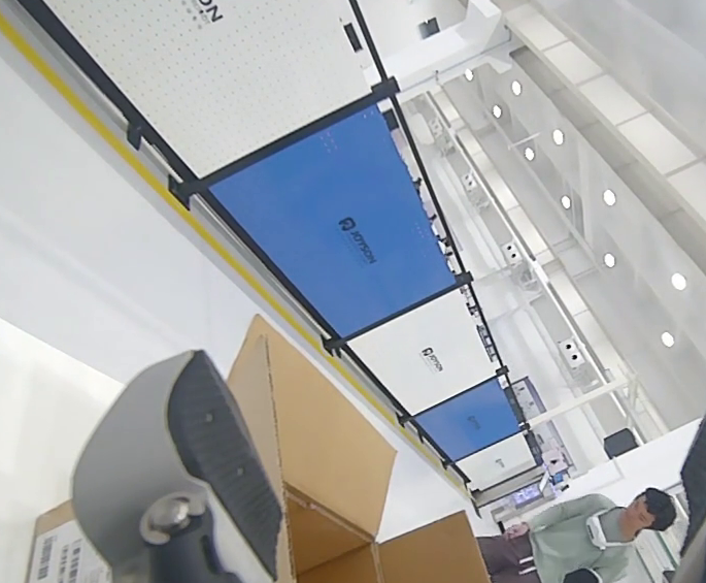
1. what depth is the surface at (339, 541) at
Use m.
Around 0.567 metres.
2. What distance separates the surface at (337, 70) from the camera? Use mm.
Around 2297 millimetres.
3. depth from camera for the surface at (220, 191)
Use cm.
Around 264.0 centimetres.
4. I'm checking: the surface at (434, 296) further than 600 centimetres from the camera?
No.
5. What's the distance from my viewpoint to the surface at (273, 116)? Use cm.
Around 240.7 centimetres.
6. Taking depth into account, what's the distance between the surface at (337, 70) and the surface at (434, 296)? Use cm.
Around 154.0 centimetres.
